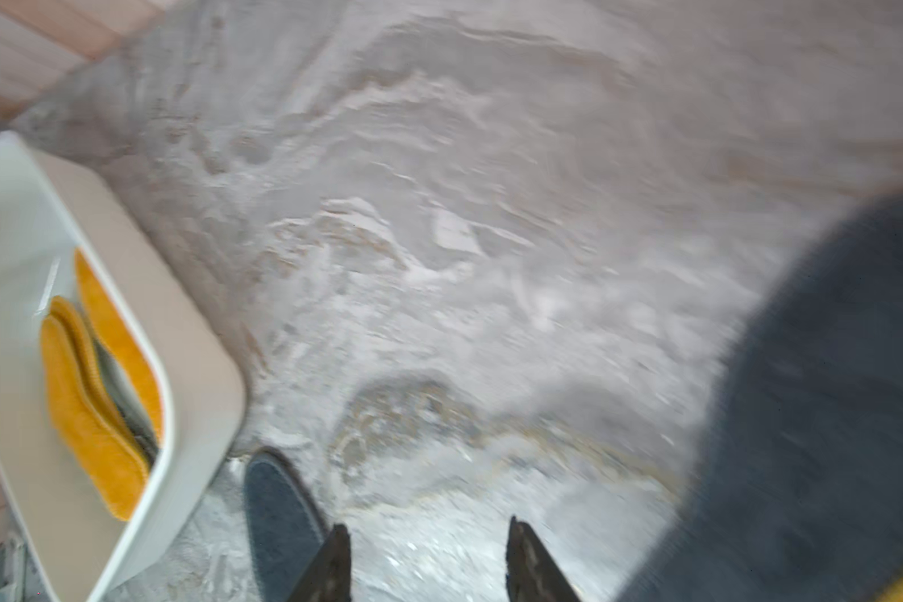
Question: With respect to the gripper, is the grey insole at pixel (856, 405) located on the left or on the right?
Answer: right

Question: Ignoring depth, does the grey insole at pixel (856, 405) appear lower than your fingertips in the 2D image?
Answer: no

